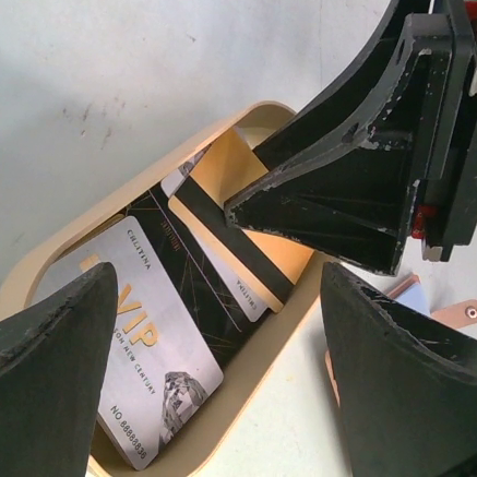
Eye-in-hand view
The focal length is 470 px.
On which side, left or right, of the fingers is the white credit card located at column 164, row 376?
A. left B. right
A.
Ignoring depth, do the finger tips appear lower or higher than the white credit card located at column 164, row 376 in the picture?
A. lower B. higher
B.
